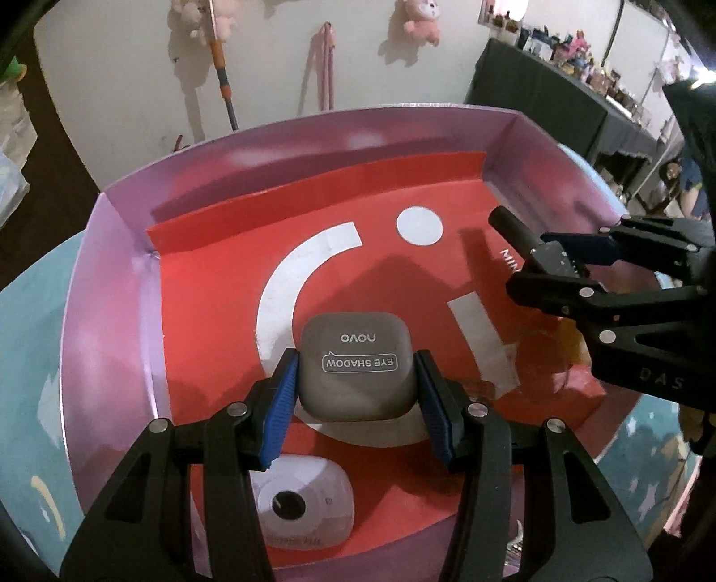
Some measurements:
Q1. is a 0.094 m opening between the fingers too small for the grey eye shadow case at pixel <355, 365>? (yes/no)
A1. No.

Q2. If the white round-cornered case at pixel <300, 506> marks the destination, how far should the grey eye shadow case at pixel <355, 365> travel left/right, up/down and forward/back as the camera sees it? Answer in m.
A2. Left: 0.022 m, down: 0.055 m, back: 0.024 m.

